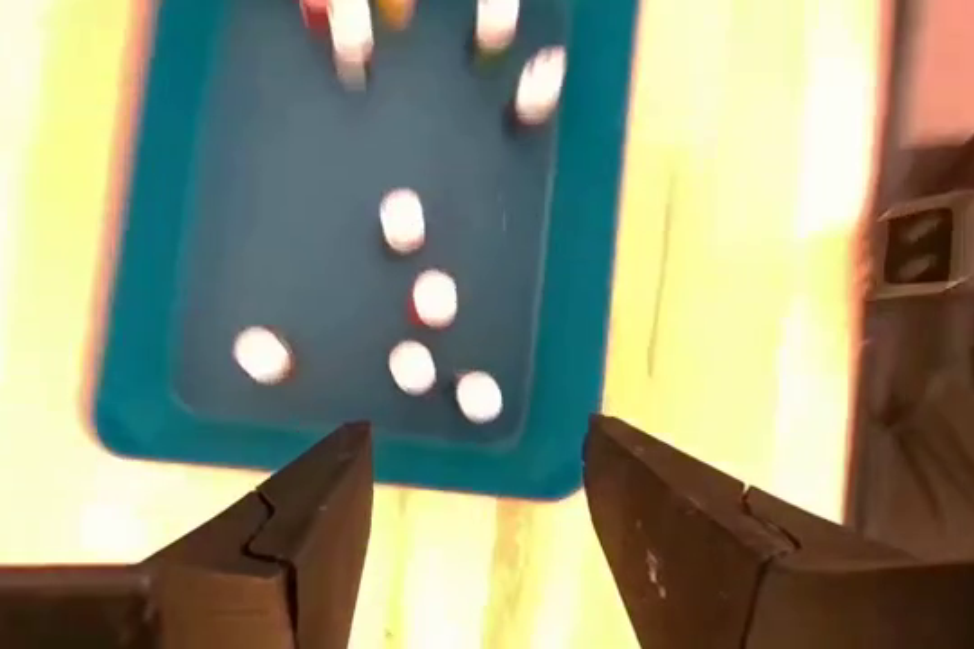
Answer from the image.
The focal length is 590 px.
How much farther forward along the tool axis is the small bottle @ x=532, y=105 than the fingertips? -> 0.183 meters
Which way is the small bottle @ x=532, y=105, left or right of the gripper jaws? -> right
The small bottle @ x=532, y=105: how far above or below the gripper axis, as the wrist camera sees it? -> 0.061 meters up
